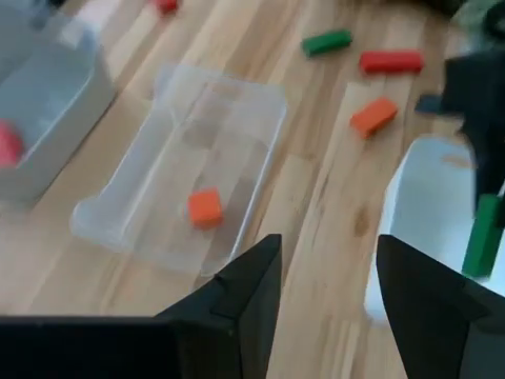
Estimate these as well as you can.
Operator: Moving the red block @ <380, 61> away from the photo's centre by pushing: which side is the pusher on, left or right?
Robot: left
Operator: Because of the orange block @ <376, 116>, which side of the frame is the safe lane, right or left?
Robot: left
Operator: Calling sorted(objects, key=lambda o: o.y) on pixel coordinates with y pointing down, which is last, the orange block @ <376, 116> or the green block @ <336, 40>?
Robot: the orange block
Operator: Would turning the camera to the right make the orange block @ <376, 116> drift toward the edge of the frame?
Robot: no
